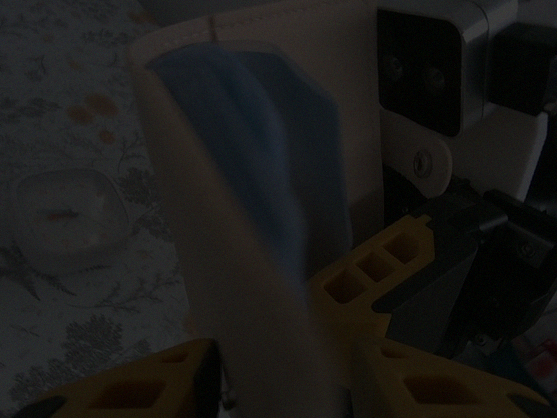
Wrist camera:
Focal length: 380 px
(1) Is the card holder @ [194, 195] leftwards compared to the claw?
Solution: yes
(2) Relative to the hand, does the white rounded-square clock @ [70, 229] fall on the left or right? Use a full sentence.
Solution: To grasp the white rounded-square clock @ [70, 229], the jaws have to slide left.
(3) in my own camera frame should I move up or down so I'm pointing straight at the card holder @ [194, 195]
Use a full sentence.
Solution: In the camera picture, the jaws need to travel toward the card holder @ [194, 195] by going up.
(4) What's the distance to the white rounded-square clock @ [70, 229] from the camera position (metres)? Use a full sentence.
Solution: The depth of the white rounded-square clock @ [70, 229] is 0.328 metres.
